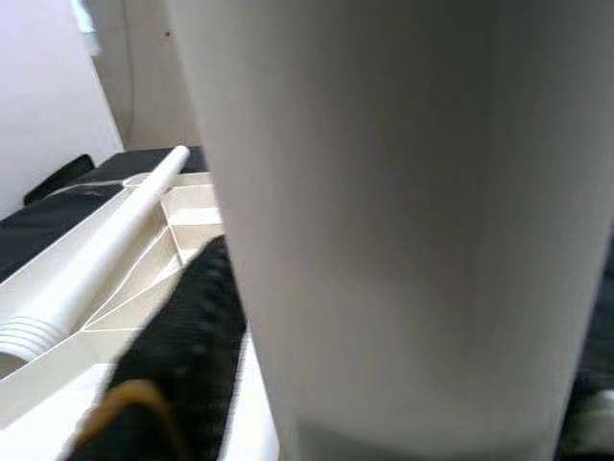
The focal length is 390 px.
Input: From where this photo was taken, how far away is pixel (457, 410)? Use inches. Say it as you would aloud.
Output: two inches
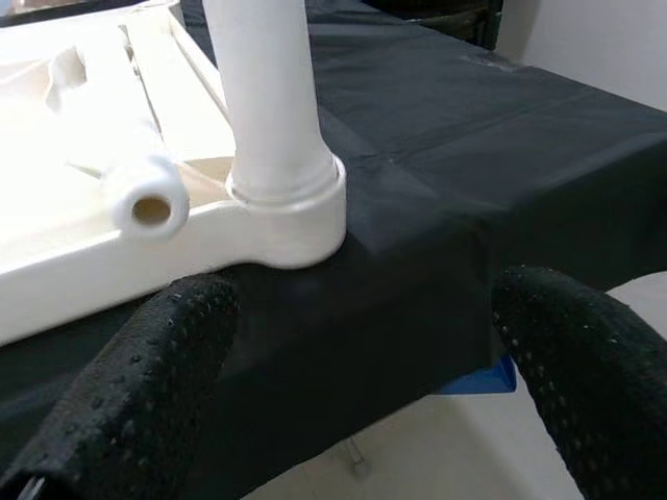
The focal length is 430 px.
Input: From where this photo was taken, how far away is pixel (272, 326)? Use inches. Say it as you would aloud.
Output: eight inches
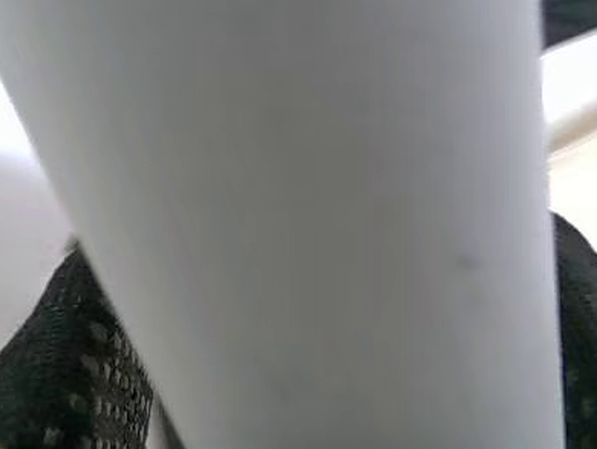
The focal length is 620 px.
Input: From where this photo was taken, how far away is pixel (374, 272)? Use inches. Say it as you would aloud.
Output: two inches
